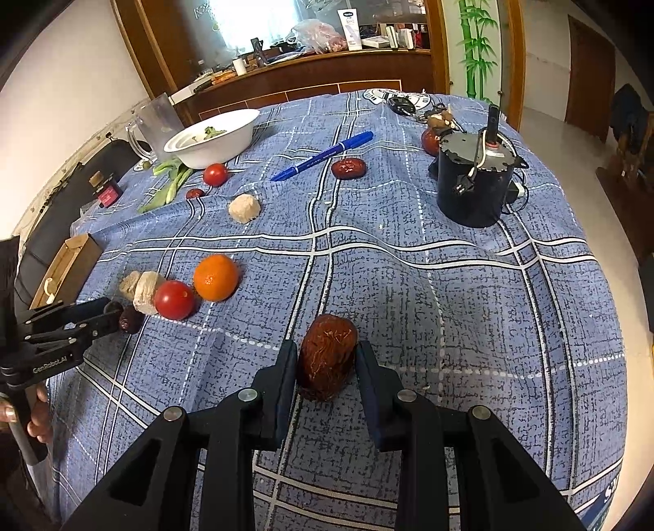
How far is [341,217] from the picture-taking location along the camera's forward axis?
7.11 inches

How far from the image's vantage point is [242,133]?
0.28 metres

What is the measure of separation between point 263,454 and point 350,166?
0.746ft

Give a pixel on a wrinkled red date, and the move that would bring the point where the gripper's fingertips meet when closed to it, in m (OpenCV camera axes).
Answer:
(327, 358), offset (0.001, -0.004, -0.025)

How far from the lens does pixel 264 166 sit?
254mm

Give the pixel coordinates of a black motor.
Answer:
(473,179)

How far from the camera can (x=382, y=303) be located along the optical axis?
0.14 m

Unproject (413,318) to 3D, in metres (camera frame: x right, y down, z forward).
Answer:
(0.046, 0.019, 0.123)

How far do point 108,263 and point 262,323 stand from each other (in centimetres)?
28.6

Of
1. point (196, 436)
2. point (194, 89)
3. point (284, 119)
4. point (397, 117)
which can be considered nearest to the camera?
point (196, 436)

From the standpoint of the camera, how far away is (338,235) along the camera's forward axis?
6.49 inches

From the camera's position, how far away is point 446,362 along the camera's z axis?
108mm

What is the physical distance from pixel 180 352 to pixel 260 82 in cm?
96.0

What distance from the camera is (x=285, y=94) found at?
2.323 ft

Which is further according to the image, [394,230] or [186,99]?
[186,99]

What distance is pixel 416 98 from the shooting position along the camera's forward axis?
332 millimetres

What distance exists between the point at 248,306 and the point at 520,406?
0.17 m

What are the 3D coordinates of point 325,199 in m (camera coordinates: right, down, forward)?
(0.003, -0.070, 0.206)

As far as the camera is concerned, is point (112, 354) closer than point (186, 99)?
Yes
